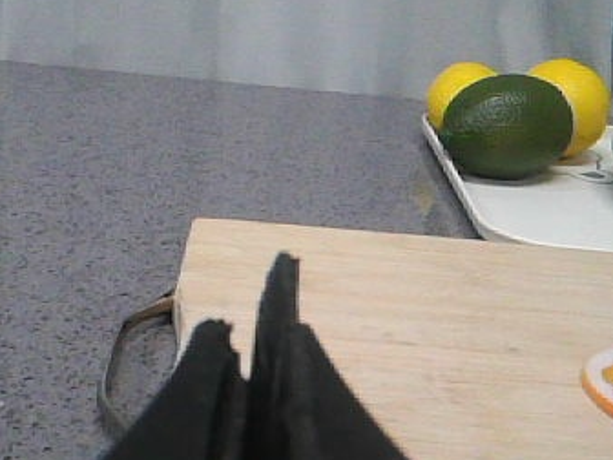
the surface at (6, 209) distance from the surface at (311, 428) = 0.389 metres
farther one between the surface at (444, 199) and the surface at (92, 285) = the surface at (444, 199)
the surface at (79, 457) depth (from camera) = 0.267 metres
the surface at (322, 201) depth from viewpoint = 0.505 metres
est. distance the surface at (146, 365) to the surface at (444, 199) = 0.258 metres
